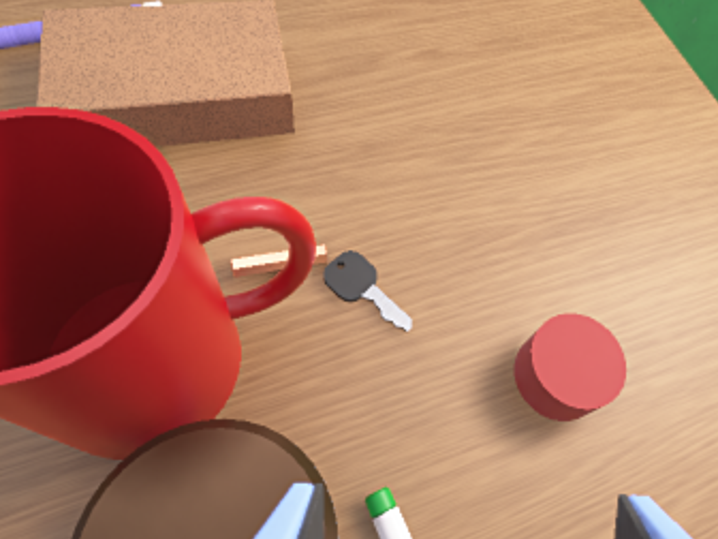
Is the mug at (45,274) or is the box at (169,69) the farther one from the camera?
The box, it's more distant.

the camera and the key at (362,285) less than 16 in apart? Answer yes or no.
Yes.

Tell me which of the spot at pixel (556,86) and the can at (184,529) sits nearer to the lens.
That would be the can at (184,529).

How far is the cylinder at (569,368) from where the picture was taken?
Depth: 8.9 in.

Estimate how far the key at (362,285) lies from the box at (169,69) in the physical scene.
They're about 5.5 in apart.

